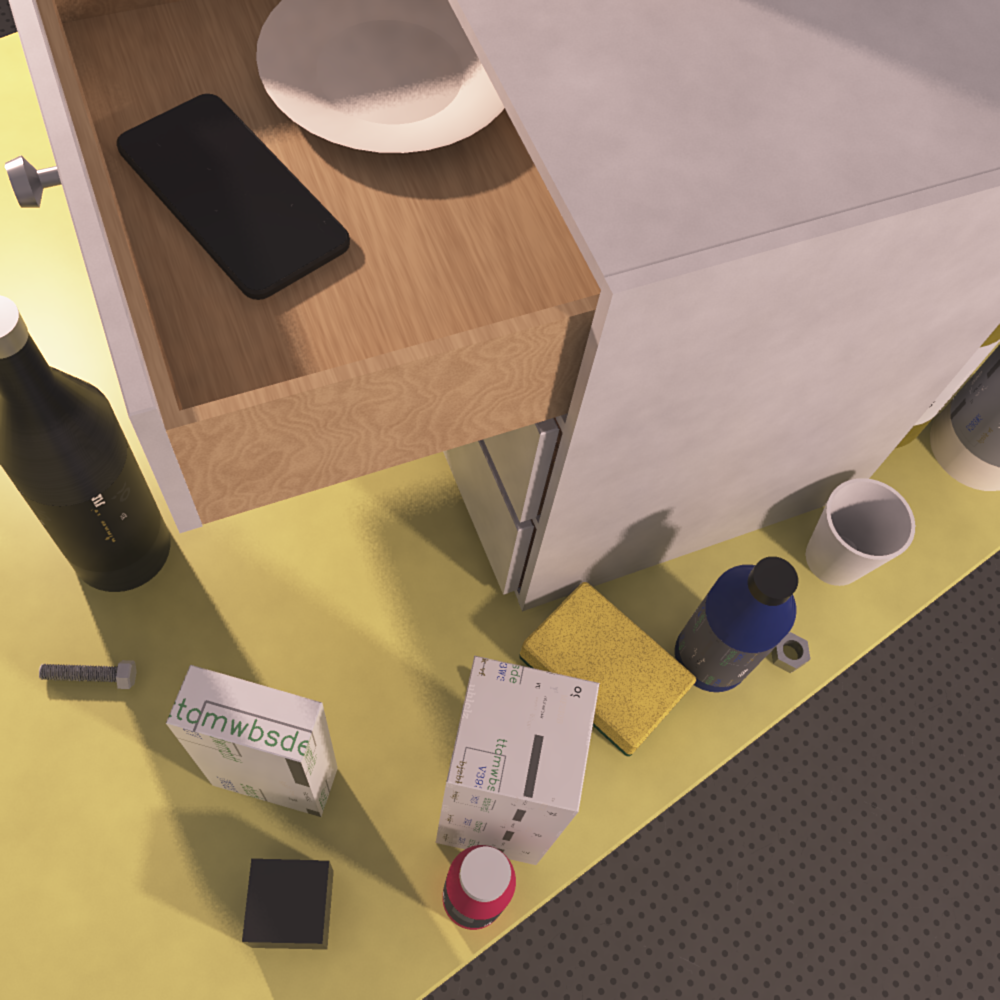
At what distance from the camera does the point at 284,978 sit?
71.3cm

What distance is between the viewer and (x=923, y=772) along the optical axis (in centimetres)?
177.2

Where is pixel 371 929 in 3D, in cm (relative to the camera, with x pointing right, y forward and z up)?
(-8.8, 73.1, -29.3)

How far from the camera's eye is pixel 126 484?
2.356ft

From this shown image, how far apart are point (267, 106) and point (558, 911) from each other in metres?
1.309

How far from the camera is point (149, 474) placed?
870mm

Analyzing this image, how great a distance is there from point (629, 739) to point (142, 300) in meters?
0.461

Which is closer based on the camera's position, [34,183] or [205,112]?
[34,183]

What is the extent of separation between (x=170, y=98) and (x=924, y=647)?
1.608 meters

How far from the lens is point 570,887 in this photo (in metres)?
1.645

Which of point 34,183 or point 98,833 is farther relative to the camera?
point 98,833

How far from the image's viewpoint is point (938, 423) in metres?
0.935

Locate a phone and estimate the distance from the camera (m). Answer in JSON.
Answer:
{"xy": [233, 195], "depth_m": 0.644}

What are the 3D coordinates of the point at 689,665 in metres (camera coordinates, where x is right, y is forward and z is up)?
(0.143, 0.810, -0.125)

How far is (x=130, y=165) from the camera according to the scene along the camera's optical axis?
65.5 cm

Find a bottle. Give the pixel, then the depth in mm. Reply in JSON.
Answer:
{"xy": [478, 887], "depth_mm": 632}

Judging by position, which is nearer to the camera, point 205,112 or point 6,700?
point 205,112

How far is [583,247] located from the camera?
500 millimetres

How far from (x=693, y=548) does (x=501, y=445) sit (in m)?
0.242
